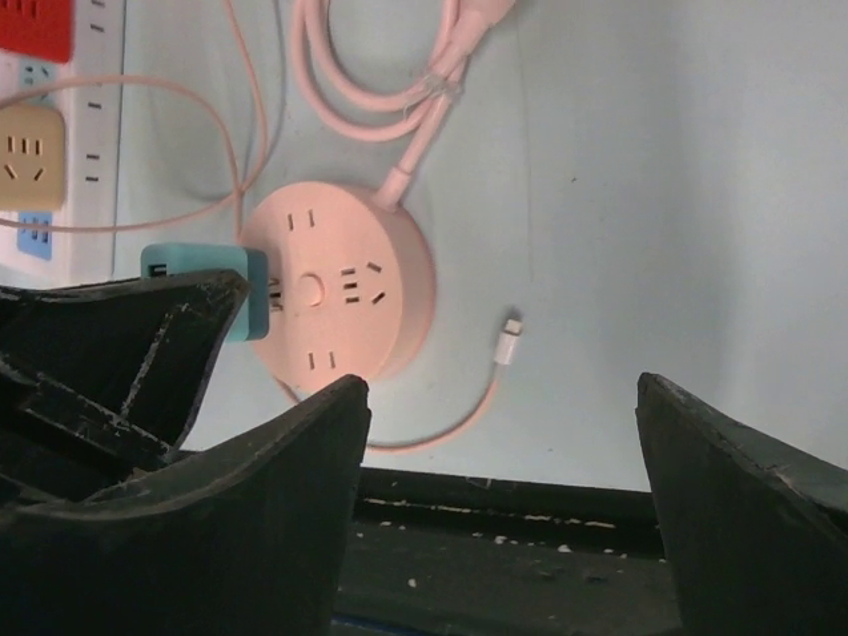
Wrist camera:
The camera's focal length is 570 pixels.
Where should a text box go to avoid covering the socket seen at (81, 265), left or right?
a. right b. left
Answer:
a.
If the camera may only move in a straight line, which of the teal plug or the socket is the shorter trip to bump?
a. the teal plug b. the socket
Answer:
a.
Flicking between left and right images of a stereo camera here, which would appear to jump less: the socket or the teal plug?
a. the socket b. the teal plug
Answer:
a.
